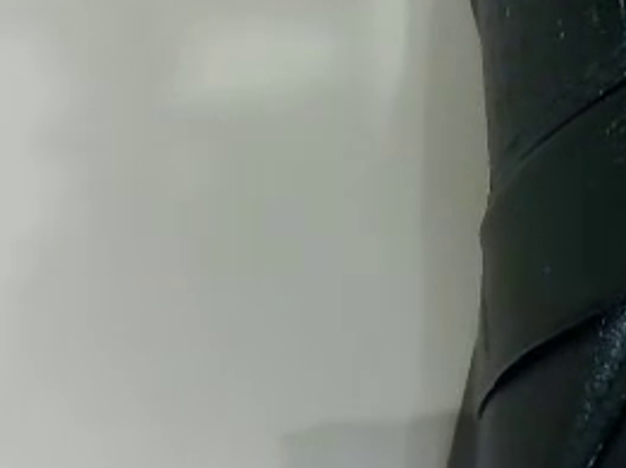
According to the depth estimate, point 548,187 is 9.8 centimetres from the camera.
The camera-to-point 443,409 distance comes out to 18.2 centimetres.
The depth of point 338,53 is 15.7 centimetres.
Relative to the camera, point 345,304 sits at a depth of 17.2 centimetres.
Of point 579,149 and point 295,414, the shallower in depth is point 579,149.
